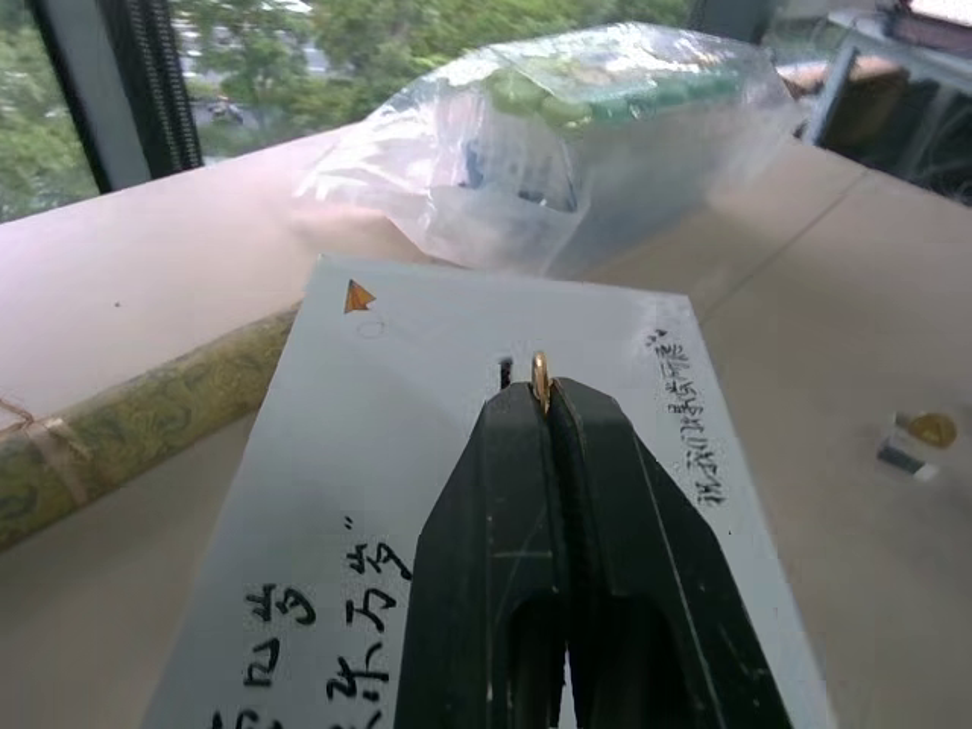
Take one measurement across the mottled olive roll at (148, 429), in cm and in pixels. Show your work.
Physical span ≈ 3.9 cm
Endpoints: (123, 383), (165, 459)
Span in pixels = sqrt((165 - 123)^2 + (459 - 383)^2) = 87 px
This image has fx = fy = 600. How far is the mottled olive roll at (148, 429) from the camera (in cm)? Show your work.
Distance = focal length * physical span / span in pixels = 600 * 3.9 / 87 = 26.9 cm
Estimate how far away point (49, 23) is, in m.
0.74
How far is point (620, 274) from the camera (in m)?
0.44
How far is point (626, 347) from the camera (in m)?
0.17
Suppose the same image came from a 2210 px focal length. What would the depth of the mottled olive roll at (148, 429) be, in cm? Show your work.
Distance = focal length * physical span / span in pixels = 2210 * 3.9 / 87 = 99.1 cm
